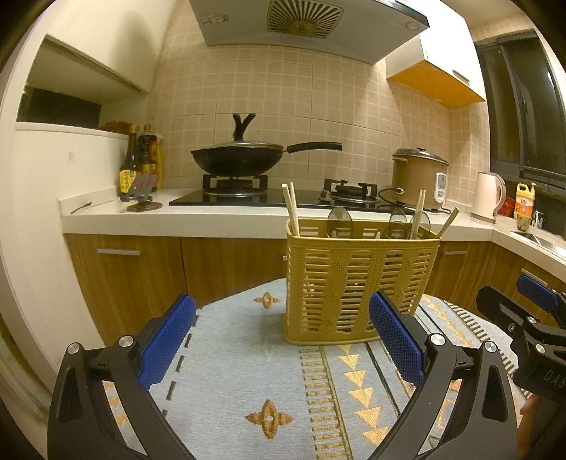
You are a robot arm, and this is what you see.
Query: distance from camera to the patterned cloth located at (248, 382), in centimetres?
Result: 18.9 cm
Query: Could you estimate how far the spot at (177, 161) is from the camera, in centimetres?
Result: 89.7 cm
Query: Could you estimate how far the spot at (185, 219) is from the camera, in centimetres?
Result: 41.0 cm
Query: Could you estimate how far the spot at (195, 381) is from the camera, in centimetres?
Result: 18.0 cm
Query: What's farther from the viewpoint: the spot at (214, 154) or the spot at (136, 198)?
Result: the spot at (214, 154)
Query: How far apart, point to point, are the patterned cloth located at (248, 382) and the spot at (126, 87), in centimetres?
Result: 111.4 cm
